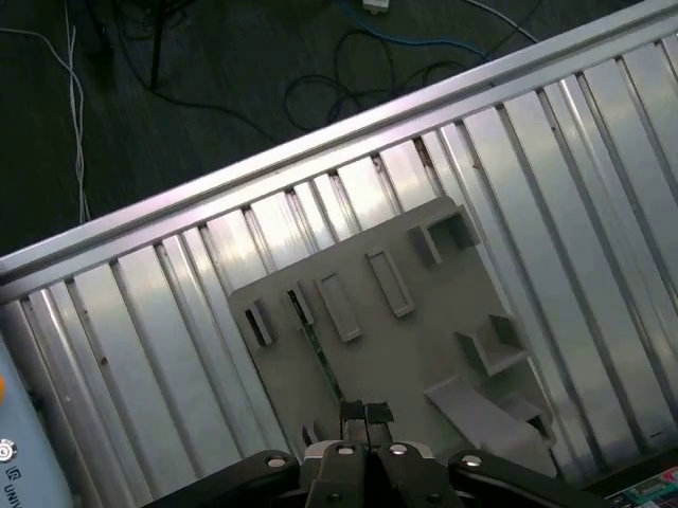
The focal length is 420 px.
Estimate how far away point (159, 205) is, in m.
0.351
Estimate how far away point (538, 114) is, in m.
0.367
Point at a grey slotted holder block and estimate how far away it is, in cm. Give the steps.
Location: (385, 296)
Opposite edges: (272, 401), (499, 301)
Size in the image = √((499 - 272)² + (401 - 301)²) = 248 px
Physical size ≈ 20.7 cm
Depth = focal length × physical size / size in the image = 420 × 20.7 / 248 = 35.1 cm
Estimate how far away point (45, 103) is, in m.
1.170
